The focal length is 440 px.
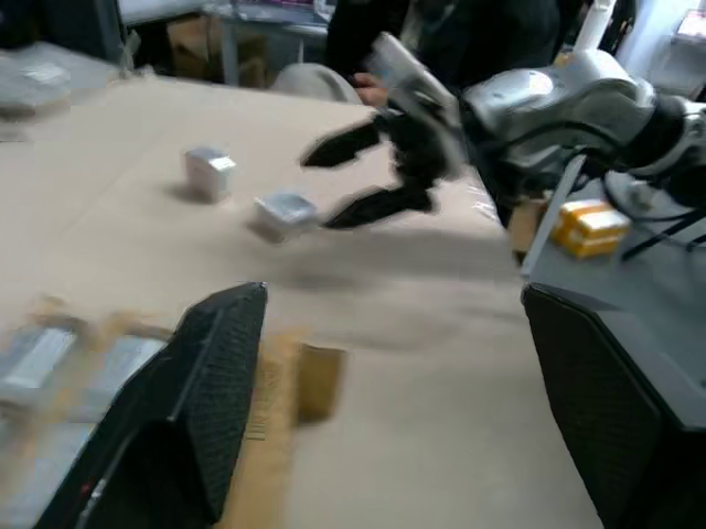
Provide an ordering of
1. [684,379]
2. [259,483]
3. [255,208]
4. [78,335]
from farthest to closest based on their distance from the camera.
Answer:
[255,208], [78,335], [259,483], [684,379]

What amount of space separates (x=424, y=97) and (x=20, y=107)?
1.551ft

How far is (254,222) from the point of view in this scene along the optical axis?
39.3 cm

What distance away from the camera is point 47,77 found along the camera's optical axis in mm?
550

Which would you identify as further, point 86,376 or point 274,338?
point 274,338

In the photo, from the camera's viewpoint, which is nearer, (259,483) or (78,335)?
(259,483)

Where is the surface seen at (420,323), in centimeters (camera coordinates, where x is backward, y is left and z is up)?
(-31.5, -4.9, -4.1)

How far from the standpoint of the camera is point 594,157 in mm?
340

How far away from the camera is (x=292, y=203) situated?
380 millimetres

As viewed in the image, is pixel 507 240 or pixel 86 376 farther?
pixel 507 240

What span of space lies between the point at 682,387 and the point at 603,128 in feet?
1.033

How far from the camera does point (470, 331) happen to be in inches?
12.39

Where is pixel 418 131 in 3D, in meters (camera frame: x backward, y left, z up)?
(-0.302, -0.046, 0.094)

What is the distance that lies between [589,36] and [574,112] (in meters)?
1.303

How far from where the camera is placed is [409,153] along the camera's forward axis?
12.31 inches

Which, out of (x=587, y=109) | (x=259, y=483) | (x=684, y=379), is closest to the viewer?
(x=684, y=379)

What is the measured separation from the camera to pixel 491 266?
0.385 m

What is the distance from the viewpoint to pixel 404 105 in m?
0.295

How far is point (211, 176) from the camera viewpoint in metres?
0.393

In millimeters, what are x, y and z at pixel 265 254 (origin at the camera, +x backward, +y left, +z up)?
(-358, 71, 11)

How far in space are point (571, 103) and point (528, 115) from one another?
0.103 feet

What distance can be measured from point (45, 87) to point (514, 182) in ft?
1.847

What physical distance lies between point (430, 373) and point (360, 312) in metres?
0.068
